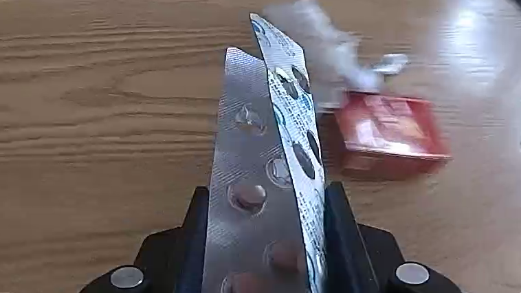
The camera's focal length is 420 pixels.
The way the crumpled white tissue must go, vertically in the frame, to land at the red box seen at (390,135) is down.
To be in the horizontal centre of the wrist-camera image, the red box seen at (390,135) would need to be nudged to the left.
